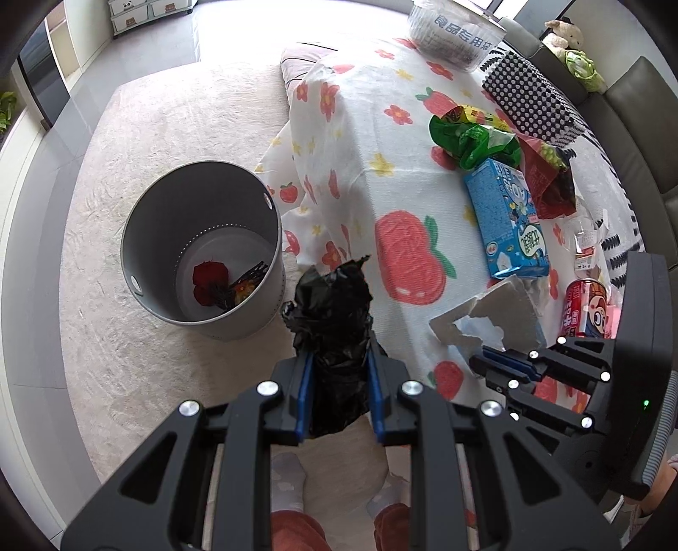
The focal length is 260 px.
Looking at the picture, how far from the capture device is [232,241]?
52.5 cm

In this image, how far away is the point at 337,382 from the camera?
0.346 ft

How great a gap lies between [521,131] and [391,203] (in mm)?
367

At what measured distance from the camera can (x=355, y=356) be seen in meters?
0.10

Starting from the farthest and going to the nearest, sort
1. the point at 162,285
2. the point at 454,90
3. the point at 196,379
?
the point at 196,379 → the point at 162,285 → the point at 454,90

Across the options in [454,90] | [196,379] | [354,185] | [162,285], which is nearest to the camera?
[354,185]

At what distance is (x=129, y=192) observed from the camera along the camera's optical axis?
1.710ft

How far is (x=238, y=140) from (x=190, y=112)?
24.8cm

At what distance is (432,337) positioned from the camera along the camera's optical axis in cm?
18.6

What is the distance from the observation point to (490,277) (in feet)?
0.71

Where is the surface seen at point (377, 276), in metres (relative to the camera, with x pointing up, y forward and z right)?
(-0.001, 0.211, 0.030)

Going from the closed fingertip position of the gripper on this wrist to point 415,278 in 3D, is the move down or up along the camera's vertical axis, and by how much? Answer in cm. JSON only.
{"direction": "up", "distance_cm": 3.3}

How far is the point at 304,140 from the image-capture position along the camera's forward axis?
0.37 meters

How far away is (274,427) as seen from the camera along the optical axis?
6.6cm

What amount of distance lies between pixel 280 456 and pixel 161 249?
19.03 inches

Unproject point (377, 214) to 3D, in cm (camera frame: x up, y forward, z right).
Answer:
(4.9, 20.3, 3.0)

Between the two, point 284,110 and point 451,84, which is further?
point 284,110

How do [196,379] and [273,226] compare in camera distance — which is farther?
[196,379]

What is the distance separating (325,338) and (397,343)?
0.357 feet

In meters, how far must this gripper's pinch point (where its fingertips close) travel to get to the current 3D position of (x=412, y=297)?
0.08

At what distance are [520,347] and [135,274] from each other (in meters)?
0.42

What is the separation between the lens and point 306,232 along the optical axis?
582 mm

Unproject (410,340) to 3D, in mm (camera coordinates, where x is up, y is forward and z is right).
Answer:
(-47, 182, 51)

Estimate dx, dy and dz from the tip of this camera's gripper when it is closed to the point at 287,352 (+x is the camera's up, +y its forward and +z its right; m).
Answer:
(-0.131, 0.403, -0.113)

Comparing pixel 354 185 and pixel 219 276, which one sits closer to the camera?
pixel 354 185

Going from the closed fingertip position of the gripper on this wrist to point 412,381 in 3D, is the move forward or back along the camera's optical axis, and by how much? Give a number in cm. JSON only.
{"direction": "back", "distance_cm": 5.1}

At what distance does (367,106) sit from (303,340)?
0.838 feet
